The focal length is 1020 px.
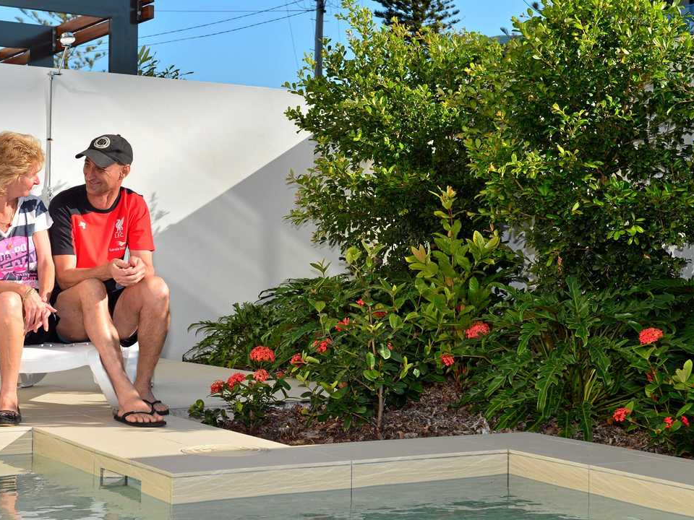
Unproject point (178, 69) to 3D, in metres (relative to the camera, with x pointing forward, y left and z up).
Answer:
(17.71, 2.95, 3.33)

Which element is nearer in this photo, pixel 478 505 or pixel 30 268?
pixel 478 505

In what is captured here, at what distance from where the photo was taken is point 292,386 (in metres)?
5.86

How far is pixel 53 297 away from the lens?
4.64 meters

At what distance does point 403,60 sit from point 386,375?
275 centimetres

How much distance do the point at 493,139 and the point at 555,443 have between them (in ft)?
4.89

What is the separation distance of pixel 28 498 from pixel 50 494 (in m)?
0.09

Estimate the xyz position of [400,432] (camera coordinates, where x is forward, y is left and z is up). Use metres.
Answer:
(4.49, -0.23, -0.76)

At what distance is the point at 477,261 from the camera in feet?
16.0

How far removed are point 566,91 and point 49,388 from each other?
3.25m

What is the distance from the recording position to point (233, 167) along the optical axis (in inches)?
336

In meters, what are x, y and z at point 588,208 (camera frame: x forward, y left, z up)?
(4.50, -1.06, 0.23)

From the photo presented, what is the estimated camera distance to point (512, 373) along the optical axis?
14.2 feet

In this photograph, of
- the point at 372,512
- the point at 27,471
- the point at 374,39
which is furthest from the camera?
the point at 374,39

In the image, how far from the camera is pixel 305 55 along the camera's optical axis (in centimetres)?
685

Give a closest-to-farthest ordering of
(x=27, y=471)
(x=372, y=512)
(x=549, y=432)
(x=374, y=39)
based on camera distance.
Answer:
(x=372, y=512), (x=27, y=471), (x=549, y=432), (x=374, y=39)

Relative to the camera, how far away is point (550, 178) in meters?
4.48

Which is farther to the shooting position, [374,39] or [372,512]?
[374,39]

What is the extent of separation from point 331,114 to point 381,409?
2661 mm

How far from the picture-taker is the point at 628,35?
455 cm

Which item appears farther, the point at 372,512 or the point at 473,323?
the point at 473,323

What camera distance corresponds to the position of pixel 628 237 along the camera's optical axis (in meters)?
4.60

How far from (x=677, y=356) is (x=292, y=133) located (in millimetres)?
5151
